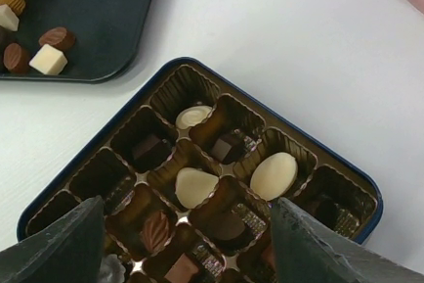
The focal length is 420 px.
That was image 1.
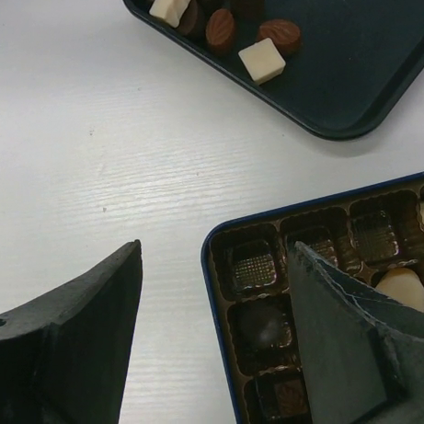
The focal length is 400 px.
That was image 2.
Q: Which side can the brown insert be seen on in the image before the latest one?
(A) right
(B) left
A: B
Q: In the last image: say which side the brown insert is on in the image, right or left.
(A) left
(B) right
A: B
